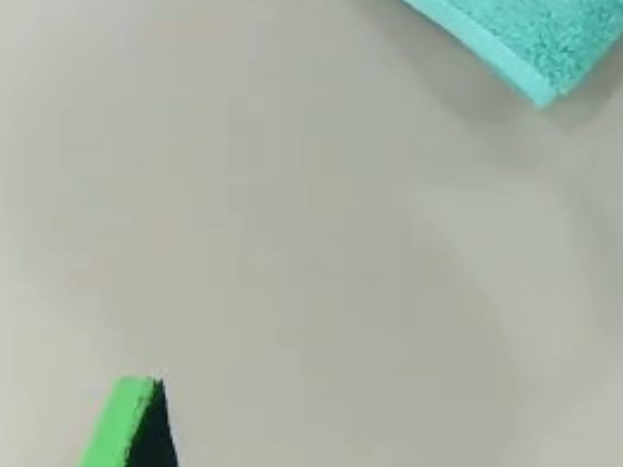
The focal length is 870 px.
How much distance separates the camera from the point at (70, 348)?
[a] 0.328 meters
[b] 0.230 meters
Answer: [a] 0.328 meters
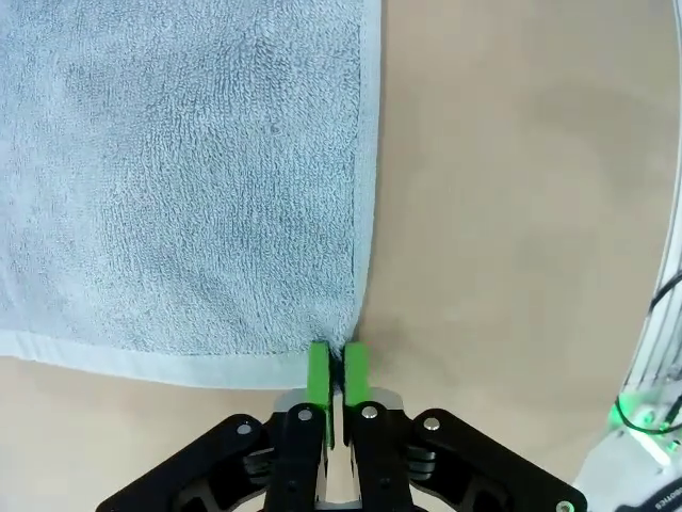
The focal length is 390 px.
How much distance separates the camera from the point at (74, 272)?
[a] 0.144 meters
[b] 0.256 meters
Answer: [a] 0.144 meters
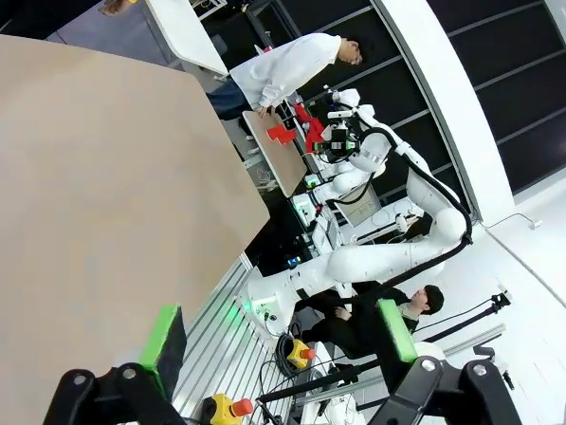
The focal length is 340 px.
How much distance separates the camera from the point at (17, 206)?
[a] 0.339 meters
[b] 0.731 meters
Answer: [a] 0.339 meters
